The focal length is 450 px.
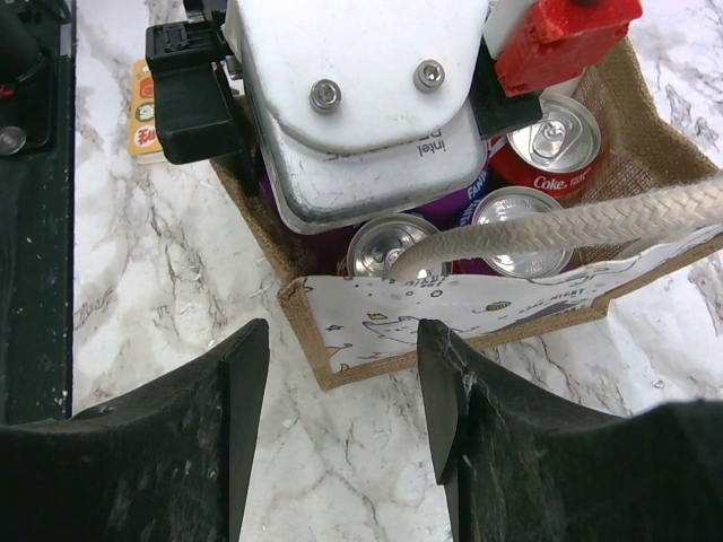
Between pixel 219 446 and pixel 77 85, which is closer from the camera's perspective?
pixel 219 446

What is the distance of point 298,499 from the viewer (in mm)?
295

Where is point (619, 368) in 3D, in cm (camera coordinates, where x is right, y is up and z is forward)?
(18.5, -6.9, 31.9)

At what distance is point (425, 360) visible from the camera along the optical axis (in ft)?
0.440

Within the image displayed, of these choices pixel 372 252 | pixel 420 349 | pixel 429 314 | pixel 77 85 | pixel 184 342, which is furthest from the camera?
pixel 77 85

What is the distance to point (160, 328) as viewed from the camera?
33.6 centimetres

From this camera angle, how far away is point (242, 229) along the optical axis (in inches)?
14.23

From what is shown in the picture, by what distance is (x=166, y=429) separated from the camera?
70 mm

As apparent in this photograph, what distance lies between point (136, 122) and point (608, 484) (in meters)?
0.441

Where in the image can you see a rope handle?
(588, 226)

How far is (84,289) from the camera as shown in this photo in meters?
0.348

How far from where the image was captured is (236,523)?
4.31 inches

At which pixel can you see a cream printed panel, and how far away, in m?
[452, 311], 0.206 m

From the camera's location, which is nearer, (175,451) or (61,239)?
(175,451)

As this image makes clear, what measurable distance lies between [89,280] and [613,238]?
0.369 m

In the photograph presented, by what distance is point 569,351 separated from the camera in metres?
0.323

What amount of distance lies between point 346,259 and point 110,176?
26.6cm

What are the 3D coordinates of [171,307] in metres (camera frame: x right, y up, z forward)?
(-0.148, -0.027, 0.341)
